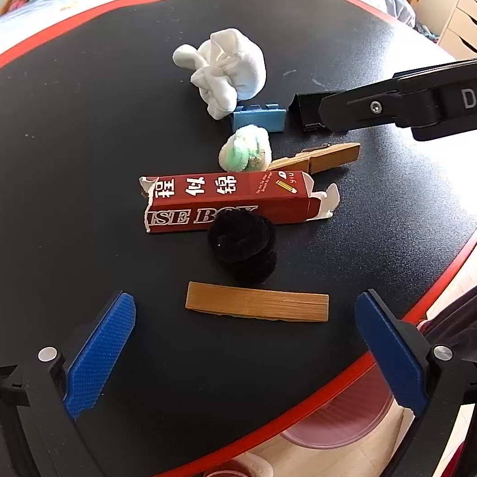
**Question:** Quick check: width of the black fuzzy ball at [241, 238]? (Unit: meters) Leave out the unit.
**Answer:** 0.033

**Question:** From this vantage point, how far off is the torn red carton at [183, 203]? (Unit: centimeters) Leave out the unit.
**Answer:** 12.0

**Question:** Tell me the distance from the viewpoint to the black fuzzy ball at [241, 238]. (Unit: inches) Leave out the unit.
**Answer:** 4.4

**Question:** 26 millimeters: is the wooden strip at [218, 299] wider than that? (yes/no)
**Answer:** No.

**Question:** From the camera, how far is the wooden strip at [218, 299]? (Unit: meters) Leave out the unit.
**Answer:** 0.111

